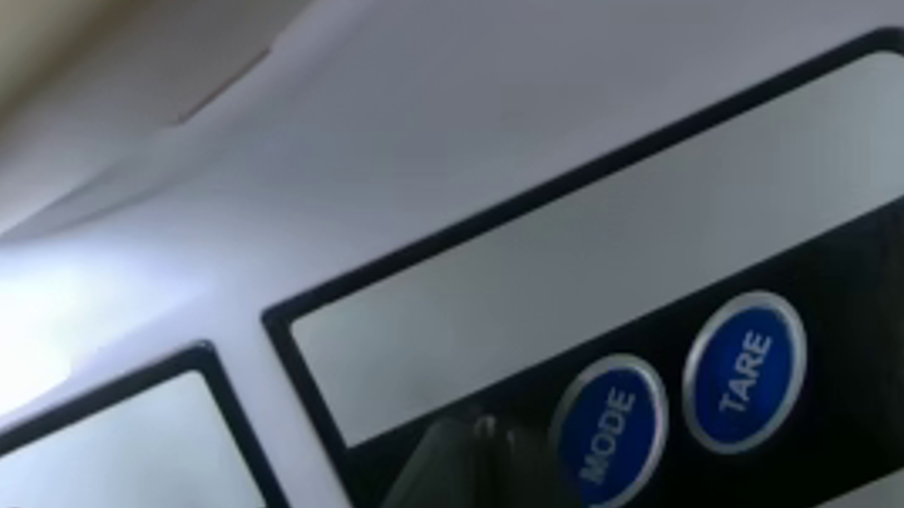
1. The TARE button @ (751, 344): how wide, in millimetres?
11
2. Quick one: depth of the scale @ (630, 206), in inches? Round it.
4
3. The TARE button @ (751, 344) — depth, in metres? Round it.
0.10
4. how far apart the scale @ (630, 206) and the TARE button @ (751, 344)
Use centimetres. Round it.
2
